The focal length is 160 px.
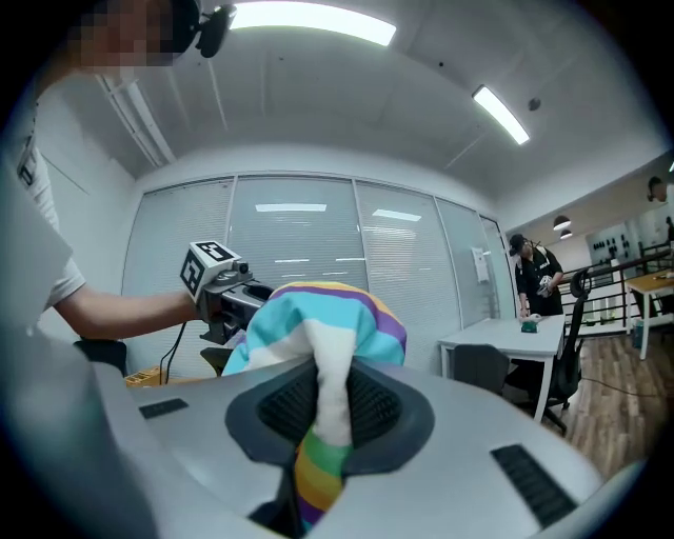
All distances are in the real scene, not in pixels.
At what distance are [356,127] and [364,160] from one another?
2.078 ft

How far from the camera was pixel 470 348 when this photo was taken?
2.738 feet

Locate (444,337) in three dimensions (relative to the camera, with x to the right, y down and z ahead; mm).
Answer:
(1080, 622, 1349)

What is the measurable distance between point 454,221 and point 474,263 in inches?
24.03

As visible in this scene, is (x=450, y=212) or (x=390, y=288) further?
(x=450, y=212)

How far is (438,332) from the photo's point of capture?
1348 millimetres

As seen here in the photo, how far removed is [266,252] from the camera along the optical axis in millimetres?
1086

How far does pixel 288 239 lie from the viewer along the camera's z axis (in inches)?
44.99

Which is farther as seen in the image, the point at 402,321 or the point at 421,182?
the point at 421,182

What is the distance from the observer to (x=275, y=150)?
125.7cm

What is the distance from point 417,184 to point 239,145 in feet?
6.607

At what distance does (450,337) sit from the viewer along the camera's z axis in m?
1.322

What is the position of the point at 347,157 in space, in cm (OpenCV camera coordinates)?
(10.9, -124.5, 145.3)

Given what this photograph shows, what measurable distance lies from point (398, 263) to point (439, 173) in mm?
1801

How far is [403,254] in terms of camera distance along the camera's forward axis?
139.0 cm

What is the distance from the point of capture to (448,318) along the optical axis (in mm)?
1406
